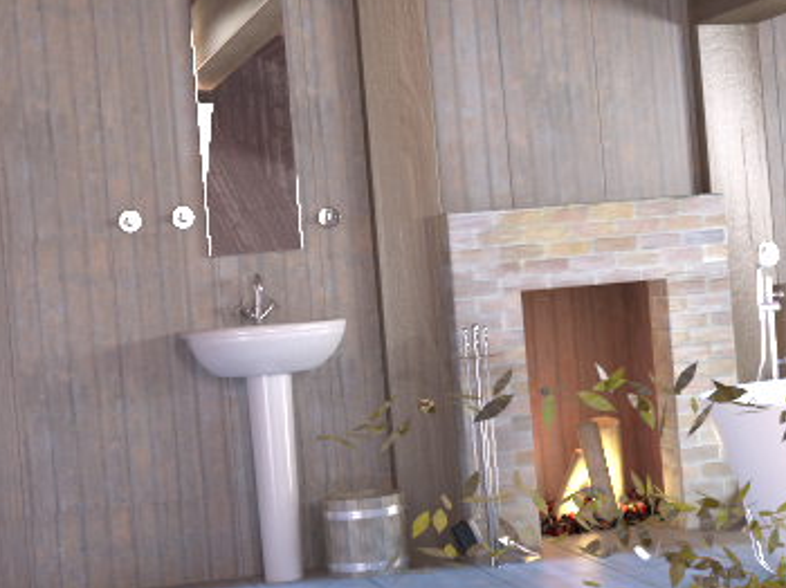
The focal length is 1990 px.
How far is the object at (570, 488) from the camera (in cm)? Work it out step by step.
Edge pixels: (579, 452), (556, 517)
Real size ≈ 28.9 cm
Size in pixels = √((579 − 556)² + (517 − 452)²) = 69 px
Depth = focal length × real size ÷ size in pixels = 1990 × 28.9 ÷ 69 = 833.5 cm
